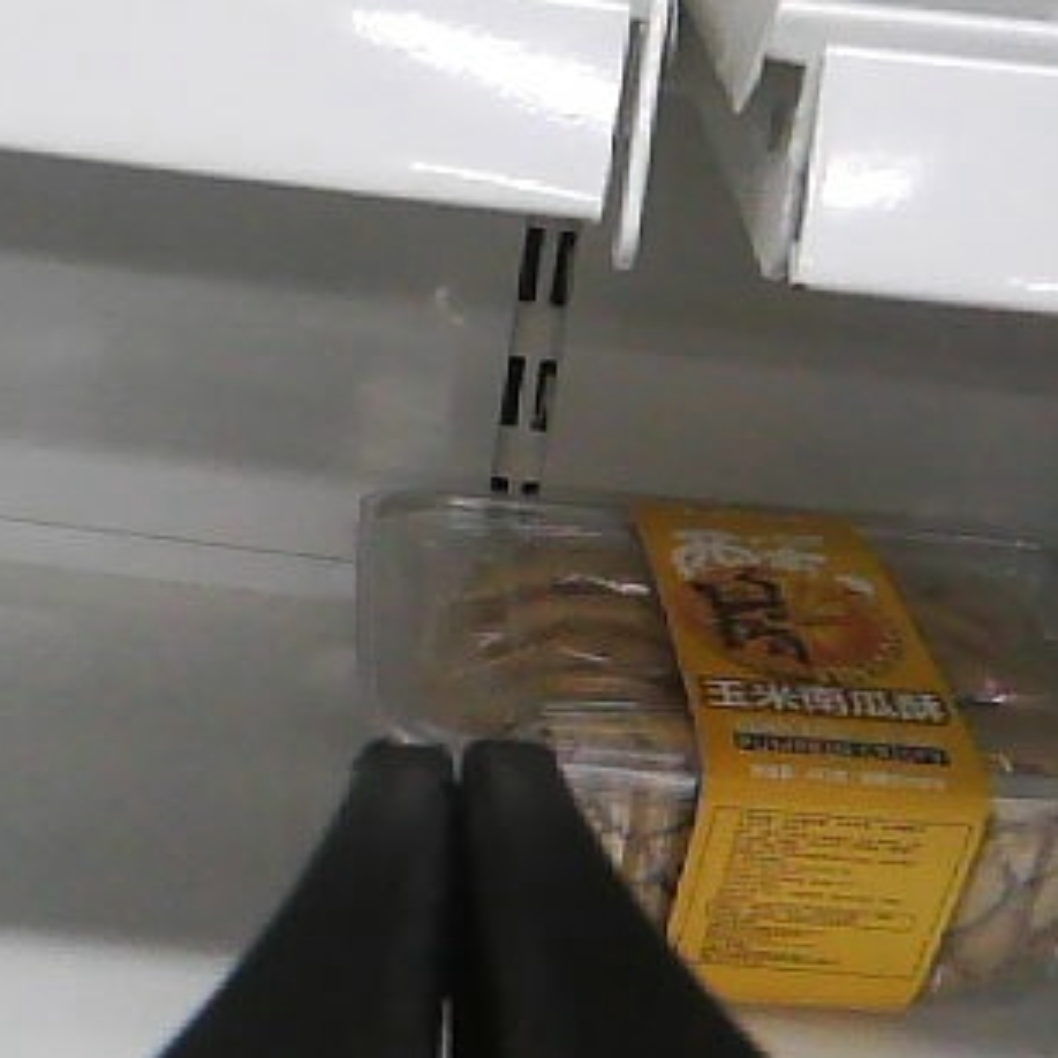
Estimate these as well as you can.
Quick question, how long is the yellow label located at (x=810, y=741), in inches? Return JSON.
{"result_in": 6.0}
